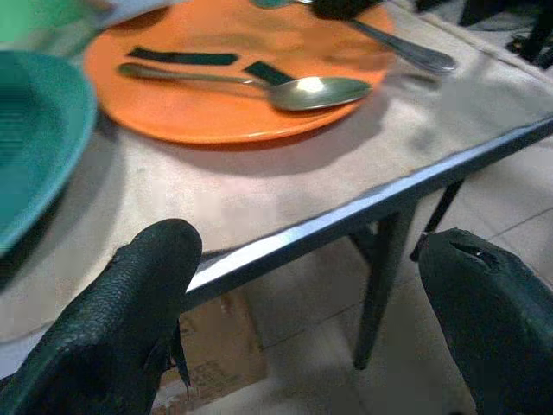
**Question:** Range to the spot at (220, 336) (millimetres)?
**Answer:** 529 millimetres

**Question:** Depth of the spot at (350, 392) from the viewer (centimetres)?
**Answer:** 74.8 centimetres

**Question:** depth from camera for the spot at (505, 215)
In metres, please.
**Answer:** 0.933 metres

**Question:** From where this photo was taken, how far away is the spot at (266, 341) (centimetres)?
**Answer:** 81.1 centimetres

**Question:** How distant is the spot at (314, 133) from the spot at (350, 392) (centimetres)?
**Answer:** 70.6 centimetres

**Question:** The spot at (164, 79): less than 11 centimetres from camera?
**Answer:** no

